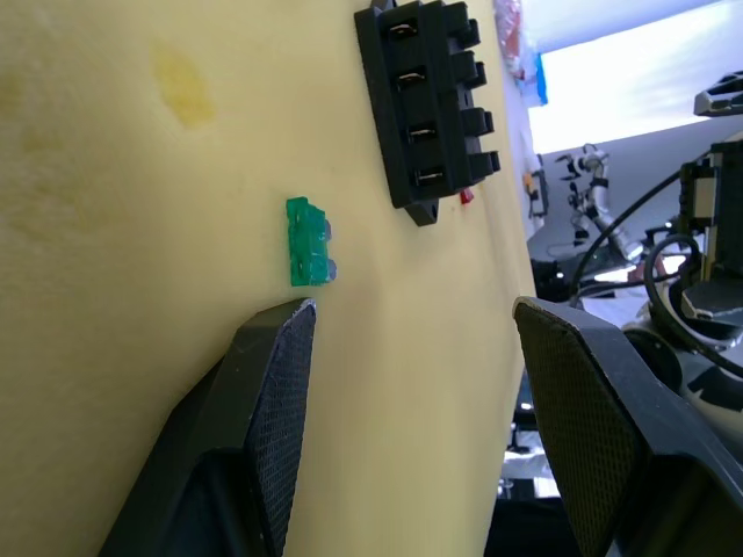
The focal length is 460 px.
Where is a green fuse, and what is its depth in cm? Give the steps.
Location: (314, 269)
Edges: (309, 204), (314, 285)
Size in pixels = √((314 − 309)² + (285 − 204)²) = 81 px
Physical size ≈ 1.8 cm
Distance from the camera = focal length × physical size / size in pixels = 460 × 1.8 / 81 = 10.2 cm
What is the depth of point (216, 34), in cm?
8.7
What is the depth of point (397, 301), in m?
0.149
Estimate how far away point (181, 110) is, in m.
0.078
